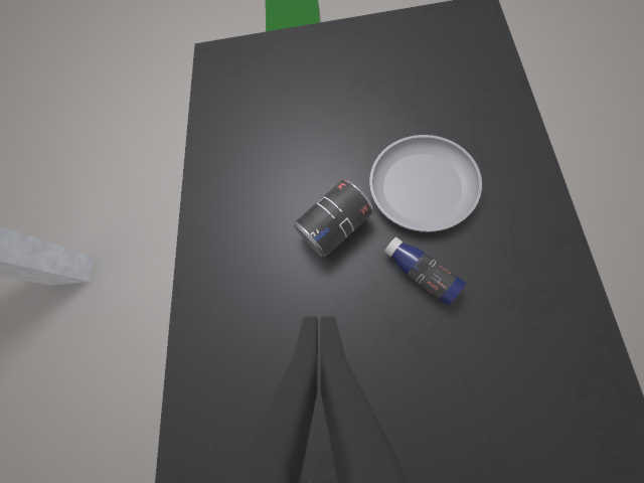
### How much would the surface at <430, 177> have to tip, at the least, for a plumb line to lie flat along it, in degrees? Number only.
90

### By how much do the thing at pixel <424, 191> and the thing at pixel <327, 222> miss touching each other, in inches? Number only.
0.6

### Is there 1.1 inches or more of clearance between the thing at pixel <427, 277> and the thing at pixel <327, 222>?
yes

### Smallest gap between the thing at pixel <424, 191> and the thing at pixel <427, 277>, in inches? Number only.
0.8

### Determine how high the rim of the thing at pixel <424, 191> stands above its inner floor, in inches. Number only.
0.8

